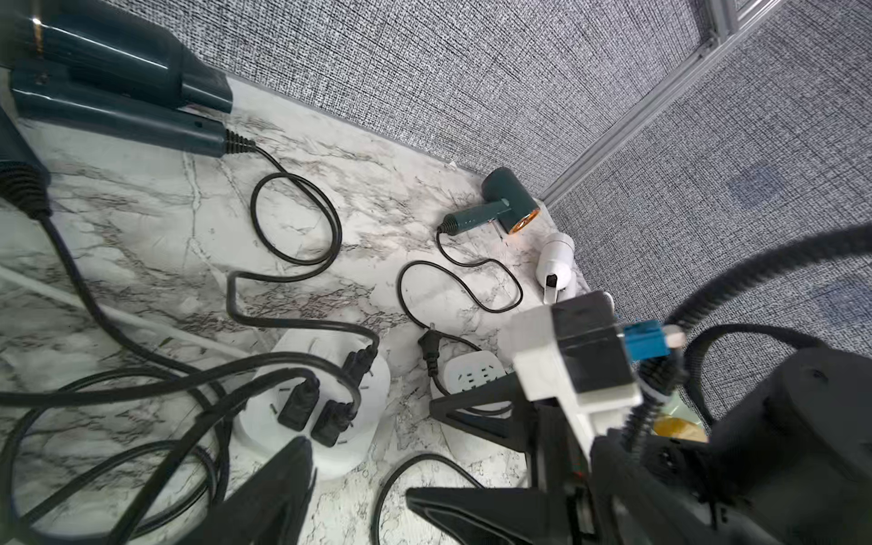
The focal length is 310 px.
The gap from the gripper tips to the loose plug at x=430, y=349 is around 9.0 in.
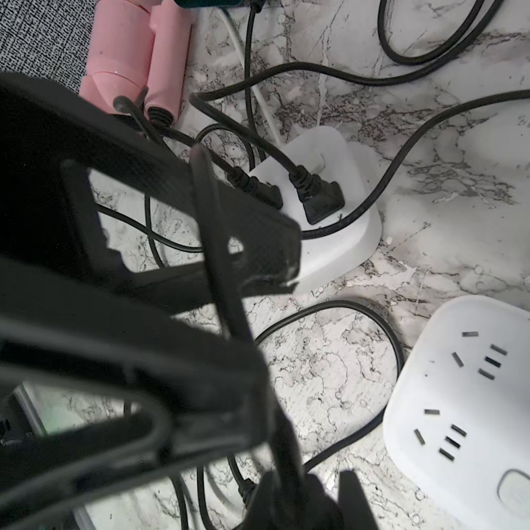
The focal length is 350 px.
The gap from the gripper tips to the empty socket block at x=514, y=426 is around 4.6 in.
